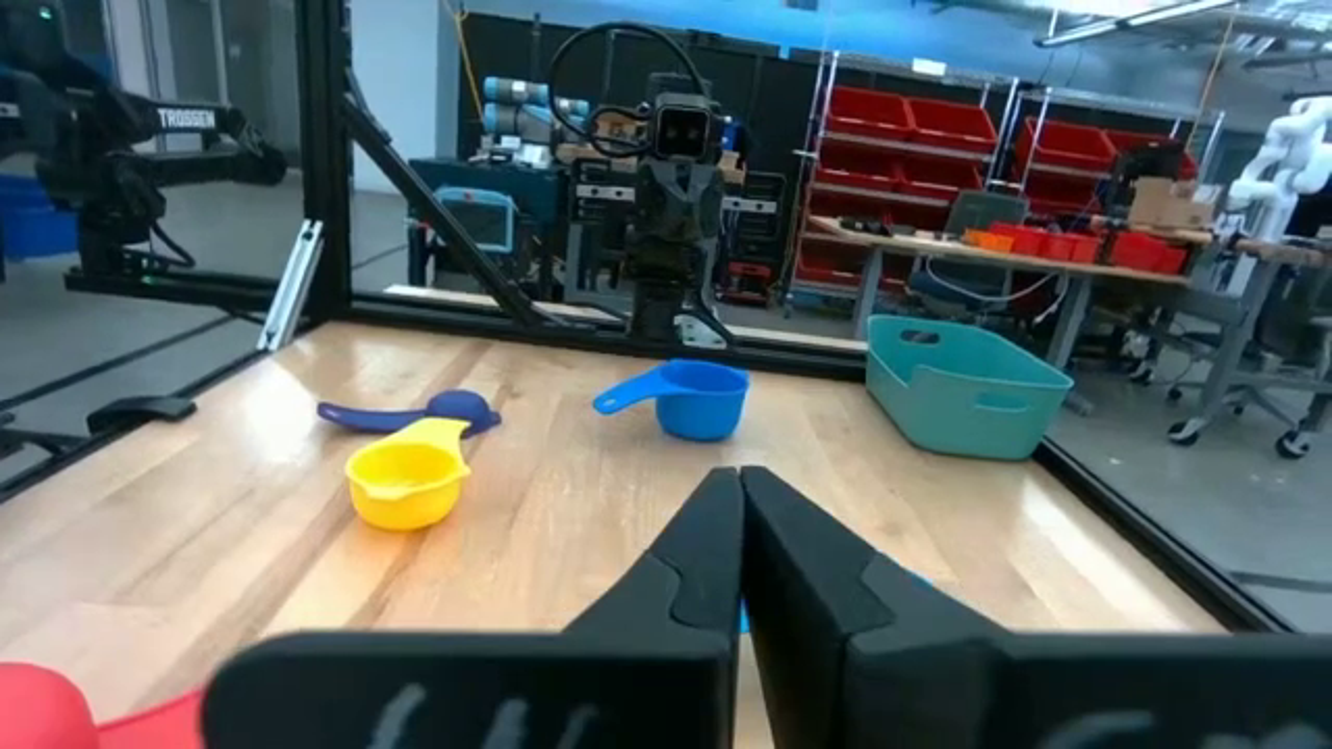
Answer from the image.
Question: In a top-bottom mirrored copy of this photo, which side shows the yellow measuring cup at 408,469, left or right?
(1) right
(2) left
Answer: 2

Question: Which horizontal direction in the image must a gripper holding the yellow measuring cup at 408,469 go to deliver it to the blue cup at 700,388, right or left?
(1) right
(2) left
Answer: 1

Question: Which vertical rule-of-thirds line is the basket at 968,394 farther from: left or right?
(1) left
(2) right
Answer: 1

